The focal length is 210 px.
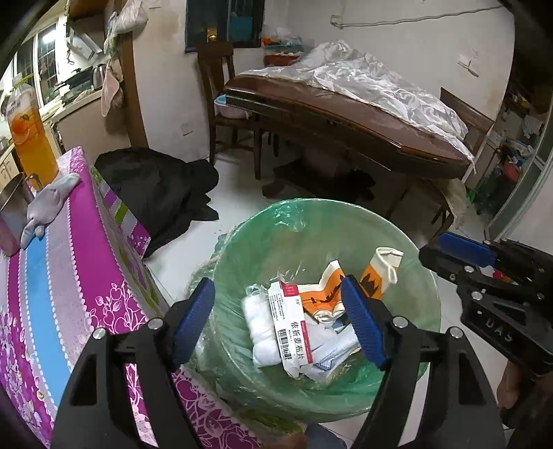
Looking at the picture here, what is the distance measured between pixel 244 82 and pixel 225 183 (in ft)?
2.726

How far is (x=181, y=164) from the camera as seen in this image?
130.0 centimetres

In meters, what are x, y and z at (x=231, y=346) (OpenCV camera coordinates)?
(-0.040, 0.100, 0.157)

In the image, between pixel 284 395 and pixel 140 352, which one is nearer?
pixel 140 352

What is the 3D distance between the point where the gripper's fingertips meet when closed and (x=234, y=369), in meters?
0.085

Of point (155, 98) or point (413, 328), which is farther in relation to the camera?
point (155, 98)

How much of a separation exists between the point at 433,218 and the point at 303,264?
154.9cm

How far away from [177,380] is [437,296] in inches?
10.67

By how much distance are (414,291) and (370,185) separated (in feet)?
3.809

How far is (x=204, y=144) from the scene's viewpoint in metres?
1.530

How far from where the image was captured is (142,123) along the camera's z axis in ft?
3.337

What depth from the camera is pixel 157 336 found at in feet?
0.206

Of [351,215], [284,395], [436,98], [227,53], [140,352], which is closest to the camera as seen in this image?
[140,352]

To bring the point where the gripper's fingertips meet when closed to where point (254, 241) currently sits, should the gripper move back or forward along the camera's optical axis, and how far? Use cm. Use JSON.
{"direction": "forward", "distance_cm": 11.4}

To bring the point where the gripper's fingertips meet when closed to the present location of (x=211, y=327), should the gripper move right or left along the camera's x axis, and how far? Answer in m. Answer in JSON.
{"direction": "left", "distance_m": 0.056}

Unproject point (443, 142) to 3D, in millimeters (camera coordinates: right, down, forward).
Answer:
(545, -284, 499)

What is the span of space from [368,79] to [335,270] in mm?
812

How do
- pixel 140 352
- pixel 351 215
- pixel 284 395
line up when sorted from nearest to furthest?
pixel 140 352, pixel 284 395, pixel 351 215

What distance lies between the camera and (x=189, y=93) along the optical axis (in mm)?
1152

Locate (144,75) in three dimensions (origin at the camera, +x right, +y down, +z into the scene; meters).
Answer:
(-0.788, -0.899, 0.812)

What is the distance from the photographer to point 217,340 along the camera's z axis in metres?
0.153

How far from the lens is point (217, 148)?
1.616 m

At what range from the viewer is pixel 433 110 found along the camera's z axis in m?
0.629

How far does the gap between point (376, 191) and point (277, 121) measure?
1117 mm

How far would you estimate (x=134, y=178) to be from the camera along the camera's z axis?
3.282 feet

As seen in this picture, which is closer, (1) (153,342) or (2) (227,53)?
(1) (153,342)

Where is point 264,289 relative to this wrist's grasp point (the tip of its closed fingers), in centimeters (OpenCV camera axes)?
(-1.7, 4.3, 13.2)
